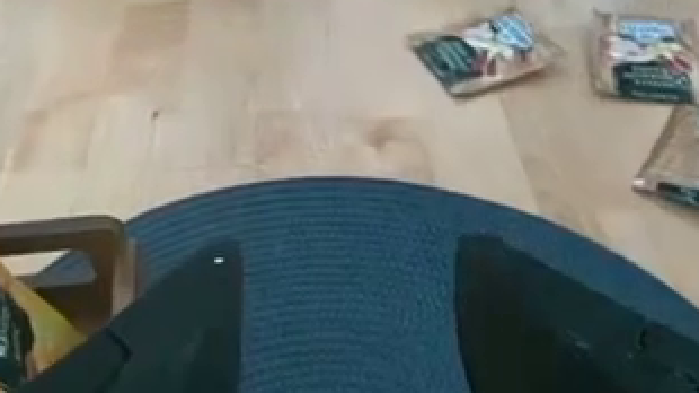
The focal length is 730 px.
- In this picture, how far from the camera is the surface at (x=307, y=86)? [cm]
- approx. 43.5cm
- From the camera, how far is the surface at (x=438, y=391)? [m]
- approx. 0.299m
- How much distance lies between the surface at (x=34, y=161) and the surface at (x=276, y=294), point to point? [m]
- approx. 0.166m
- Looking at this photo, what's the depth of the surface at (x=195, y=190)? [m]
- approx. 0.376m
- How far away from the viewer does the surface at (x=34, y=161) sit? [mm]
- approx. 389mm
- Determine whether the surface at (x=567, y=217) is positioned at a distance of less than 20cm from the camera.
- no
